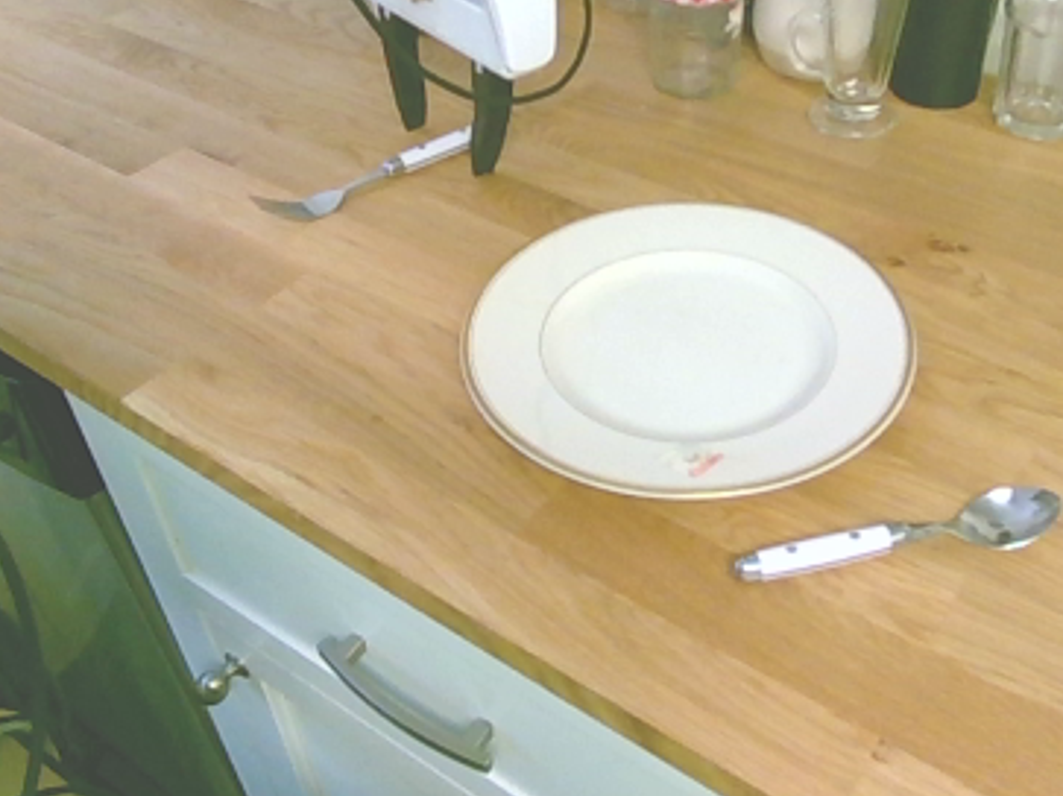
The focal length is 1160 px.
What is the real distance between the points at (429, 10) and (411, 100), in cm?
10.4
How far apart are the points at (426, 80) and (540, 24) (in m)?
0.167
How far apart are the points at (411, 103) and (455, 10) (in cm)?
13.1
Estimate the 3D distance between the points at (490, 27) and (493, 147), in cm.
10.7
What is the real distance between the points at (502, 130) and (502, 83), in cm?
4.0
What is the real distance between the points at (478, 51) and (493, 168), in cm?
10.4
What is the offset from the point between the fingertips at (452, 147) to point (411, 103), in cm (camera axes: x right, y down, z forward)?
-3.1, -3.3, 0.6
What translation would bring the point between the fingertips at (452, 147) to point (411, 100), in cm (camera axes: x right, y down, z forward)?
-3.1, -3.5, 0.4
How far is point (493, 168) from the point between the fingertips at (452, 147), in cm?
4.8
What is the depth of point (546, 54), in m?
0.732
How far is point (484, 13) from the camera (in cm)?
71.9
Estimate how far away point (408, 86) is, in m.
0.845
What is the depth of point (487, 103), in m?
0.774
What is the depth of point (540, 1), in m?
0.712
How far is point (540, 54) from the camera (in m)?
0.728
